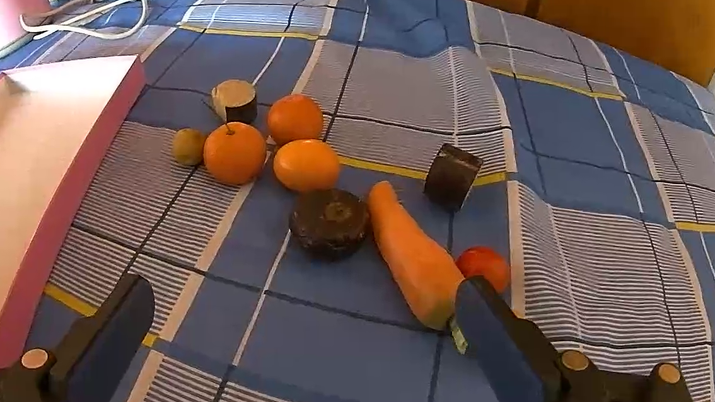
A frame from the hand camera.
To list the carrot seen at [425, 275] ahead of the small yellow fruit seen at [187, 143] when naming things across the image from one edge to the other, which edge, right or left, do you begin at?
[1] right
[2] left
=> 1
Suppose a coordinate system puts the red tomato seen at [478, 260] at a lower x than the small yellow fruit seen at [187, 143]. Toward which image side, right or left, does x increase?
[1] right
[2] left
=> 2
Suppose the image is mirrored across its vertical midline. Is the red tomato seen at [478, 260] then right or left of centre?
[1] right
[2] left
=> 2
